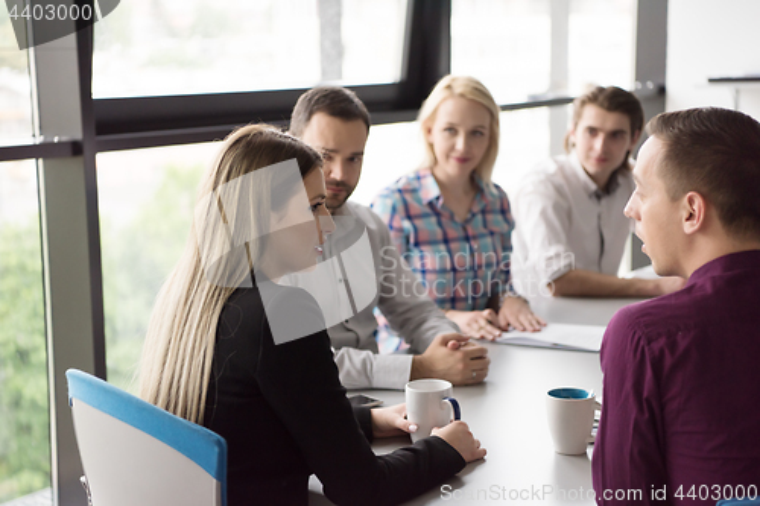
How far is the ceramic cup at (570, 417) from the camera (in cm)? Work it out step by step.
Endpoints: (573, 387), (573, 455)
Actual size ~ 10.9 cm
Apparent size = 455 - 387 = 68 px
Focal length ~ 740 px
Depth = focal length * actual size / apparent size = 740 * 10.9 / 68 = 118.6 cm
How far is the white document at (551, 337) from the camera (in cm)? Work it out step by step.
Endpoints: (502, 333), (602, 340)
Actual size ~ 25.1 cm
Apparent size = sqrt((602 - 502)**2 + (340 - 333)**2) = 100 px
Depth = focal length * actual size / apparent size = 740 * 25.1 / 100 = 185.7 cm
